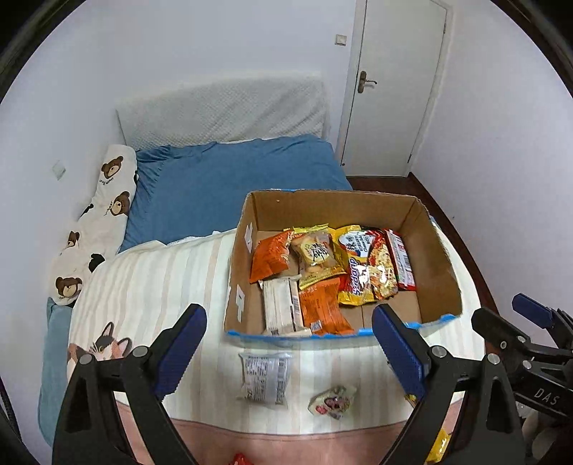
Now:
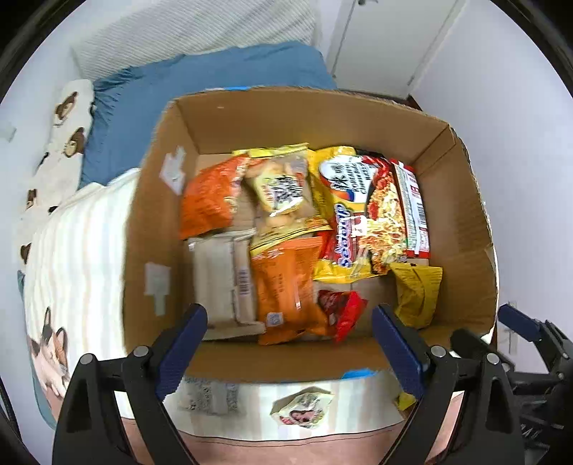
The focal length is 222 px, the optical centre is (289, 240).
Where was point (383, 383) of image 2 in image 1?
[394, 380]
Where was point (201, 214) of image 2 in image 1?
[267, 264]
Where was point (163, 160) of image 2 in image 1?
[245, 229]
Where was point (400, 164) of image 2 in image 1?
[390, 231]
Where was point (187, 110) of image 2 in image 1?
[257, 201]
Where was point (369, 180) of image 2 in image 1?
[369, 243]
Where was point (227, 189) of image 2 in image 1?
[282, 250]
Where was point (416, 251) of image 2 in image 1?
[405, 284]
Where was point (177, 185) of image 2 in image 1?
[249, 246]
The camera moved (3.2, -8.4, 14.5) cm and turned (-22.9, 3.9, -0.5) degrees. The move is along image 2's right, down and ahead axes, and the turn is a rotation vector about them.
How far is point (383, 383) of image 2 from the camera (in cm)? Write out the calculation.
Match in image 1: (394, 380)
Lens distortion: too large to triangulate
Depth by eye ≈ 23.2 cm
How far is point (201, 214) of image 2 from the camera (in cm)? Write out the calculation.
Match in image 1: (267, 264)
Lens distortion: too large to triangulate
Depth by eye ≈ 22.2 cm
